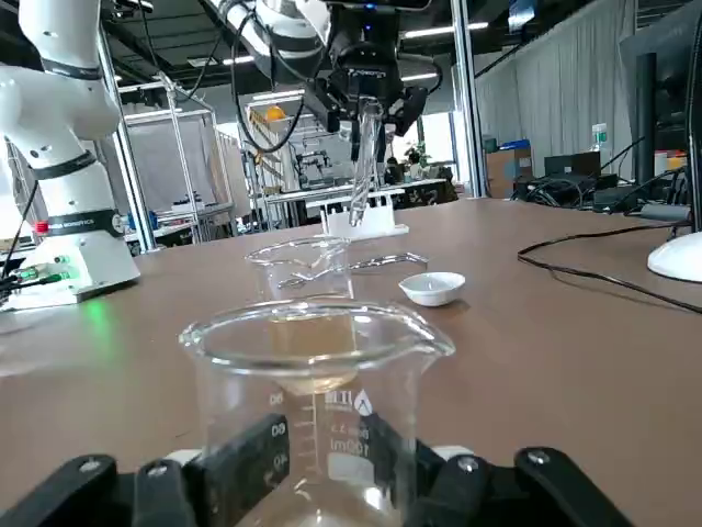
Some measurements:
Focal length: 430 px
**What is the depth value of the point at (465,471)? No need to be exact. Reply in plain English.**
From where the picture was taken, the point at (465,471) is about 4 inches away.

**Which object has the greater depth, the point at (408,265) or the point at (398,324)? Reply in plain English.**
Looking at the point at (408,265) and the point at (398,324), the one further back is the point at (408,265).

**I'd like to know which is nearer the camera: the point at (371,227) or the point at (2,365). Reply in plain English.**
Between the point at (371,227) and the point at (2,365), the one more in the foreground is the point at (2,365).

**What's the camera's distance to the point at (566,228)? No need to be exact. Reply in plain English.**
The distance from the camera to the point at (566,228) is 29 inches.

